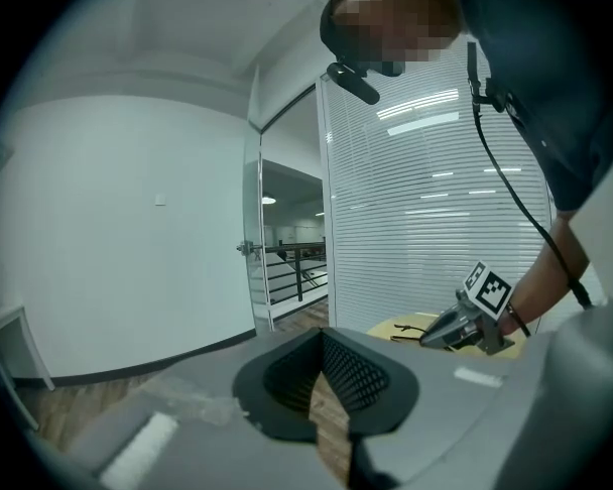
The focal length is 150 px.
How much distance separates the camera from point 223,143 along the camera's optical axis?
131.6cm

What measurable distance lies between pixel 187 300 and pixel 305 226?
277.0 centimetres

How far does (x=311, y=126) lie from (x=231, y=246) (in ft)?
7.281

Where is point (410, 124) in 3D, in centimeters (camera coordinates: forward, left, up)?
(54.6, -51.2, 60.9)

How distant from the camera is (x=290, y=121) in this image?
75.22 inches

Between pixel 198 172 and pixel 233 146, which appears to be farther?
pixel 233 146

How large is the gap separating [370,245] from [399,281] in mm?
238

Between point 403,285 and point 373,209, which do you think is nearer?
point 403,285

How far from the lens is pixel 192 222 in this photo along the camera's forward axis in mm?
1172

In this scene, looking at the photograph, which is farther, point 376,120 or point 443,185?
point 376,120

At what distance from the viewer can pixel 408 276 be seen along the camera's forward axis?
0.632 m

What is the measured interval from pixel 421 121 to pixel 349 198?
0.562m

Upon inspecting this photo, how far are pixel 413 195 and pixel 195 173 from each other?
1680 mm

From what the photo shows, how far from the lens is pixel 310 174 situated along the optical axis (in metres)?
2.376

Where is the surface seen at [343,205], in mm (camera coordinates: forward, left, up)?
(846, -211, 231)

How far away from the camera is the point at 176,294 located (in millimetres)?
1057

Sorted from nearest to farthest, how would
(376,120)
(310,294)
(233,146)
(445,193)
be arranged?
1. (445,193)
2. (376,120)
3. (233,146)
4. (310,294)

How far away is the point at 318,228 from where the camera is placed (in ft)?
11.423

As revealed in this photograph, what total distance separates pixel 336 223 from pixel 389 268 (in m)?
0.394

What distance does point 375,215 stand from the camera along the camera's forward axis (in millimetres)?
729

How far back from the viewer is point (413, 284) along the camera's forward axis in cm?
61.7

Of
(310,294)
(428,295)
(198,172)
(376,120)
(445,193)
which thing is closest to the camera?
(445,193)

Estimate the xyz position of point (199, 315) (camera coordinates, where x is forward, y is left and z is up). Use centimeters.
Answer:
(117.3, 99.5, -63.9)
